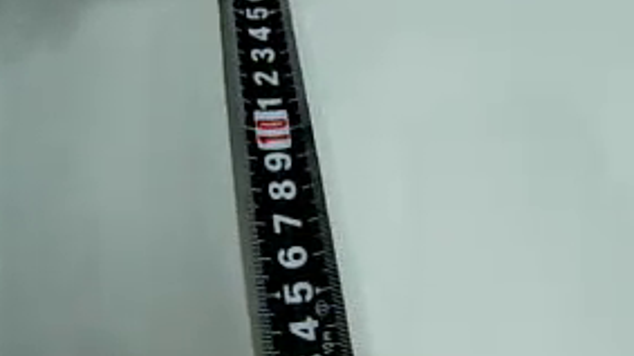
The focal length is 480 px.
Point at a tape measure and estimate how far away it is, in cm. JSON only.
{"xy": [303, 330], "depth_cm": 11.5}
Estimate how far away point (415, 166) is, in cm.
14.7
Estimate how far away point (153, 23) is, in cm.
17.0
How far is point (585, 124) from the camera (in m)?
0.15
